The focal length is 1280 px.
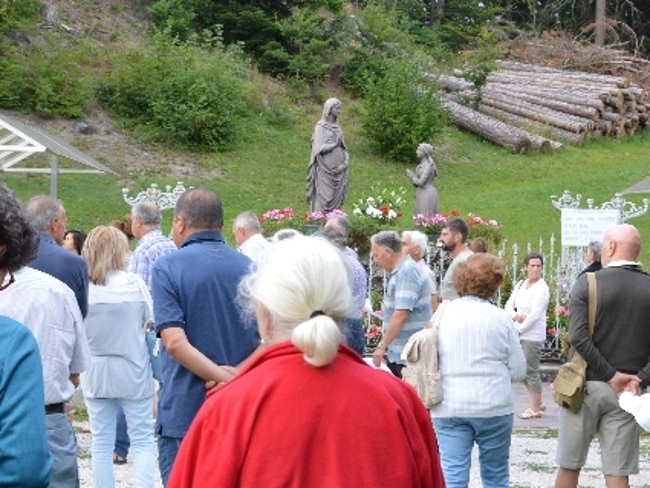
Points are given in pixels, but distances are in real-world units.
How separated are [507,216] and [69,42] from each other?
14239 millimetres

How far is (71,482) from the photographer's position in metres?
5.11

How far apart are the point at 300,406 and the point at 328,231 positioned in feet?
22.2

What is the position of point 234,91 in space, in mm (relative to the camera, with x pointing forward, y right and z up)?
(30509, -2165, 3668)

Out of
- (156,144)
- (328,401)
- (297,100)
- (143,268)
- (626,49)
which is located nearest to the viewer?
(328,401)

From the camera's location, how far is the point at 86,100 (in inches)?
1194

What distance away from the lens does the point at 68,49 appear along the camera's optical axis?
3284cm

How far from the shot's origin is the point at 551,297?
16.9m

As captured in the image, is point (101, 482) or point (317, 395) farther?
point (101, 482)

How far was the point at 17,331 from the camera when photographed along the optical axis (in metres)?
3.00

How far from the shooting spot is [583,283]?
6.53m

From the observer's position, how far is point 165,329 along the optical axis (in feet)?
18.5

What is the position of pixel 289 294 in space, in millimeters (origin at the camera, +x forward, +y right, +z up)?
(2786, -77, -110)

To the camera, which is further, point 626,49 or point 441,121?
point 626,49

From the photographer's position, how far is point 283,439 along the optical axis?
267 centimetres

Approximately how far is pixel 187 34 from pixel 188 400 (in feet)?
99.2

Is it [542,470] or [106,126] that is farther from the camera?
[106,126]

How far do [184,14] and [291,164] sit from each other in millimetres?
8595

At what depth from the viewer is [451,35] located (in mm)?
44745

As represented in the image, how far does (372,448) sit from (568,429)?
4.03 m

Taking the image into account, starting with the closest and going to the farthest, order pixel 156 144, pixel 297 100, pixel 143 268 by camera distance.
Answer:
pixel 143 268 → pixel 156 144 → pixel 297 100

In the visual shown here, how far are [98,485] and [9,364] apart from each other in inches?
172

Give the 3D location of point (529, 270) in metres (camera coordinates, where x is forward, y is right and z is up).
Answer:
(12.51, 1.99, -0.25)
